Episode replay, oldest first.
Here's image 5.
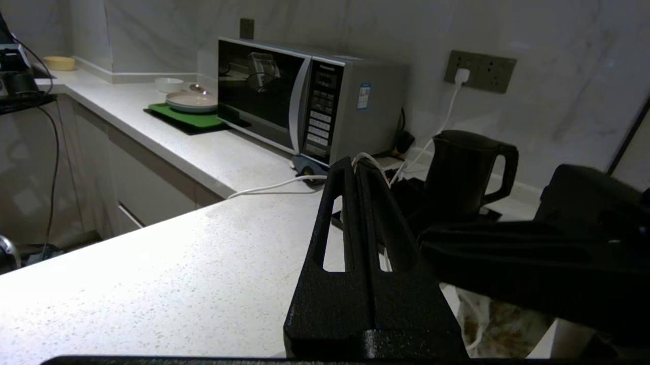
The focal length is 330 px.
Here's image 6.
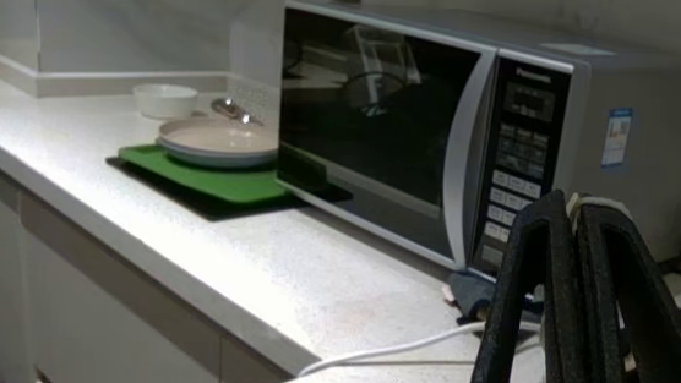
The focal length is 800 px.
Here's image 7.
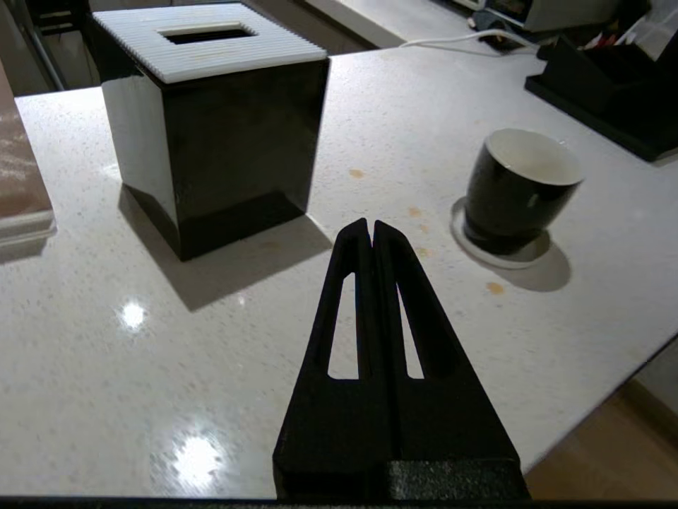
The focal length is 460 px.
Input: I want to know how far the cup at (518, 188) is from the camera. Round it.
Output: Around 39 centimetres
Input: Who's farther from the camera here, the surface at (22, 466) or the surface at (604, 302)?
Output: The surface at (604, 302)
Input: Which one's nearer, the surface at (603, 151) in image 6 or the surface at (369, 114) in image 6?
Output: The surface at (603, 151) in image 6
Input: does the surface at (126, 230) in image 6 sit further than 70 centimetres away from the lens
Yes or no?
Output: Yes
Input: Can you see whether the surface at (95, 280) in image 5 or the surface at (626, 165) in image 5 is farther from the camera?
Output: The surface at (626, 165) in image 5
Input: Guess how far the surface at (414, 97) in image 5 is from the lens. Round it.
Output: Around 103 centimetres
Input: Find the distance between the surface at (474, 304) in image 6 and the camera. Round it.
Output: Around 83 centimetres
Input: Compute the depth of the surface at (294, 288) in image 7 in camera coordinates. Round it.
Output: Around 38 centimetres
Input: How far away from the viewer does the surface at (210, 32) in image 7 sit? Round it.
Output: Around 36 centimetres
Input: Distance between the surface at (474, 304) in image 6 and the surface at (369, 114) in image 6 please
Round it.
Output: Around 29 centimetres
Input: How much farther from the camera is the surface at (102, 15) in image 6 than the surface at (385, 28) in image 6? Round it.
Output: Around 75 centimetres
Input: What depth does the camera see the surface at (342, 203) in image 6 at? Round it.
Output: Around 107 centimetres
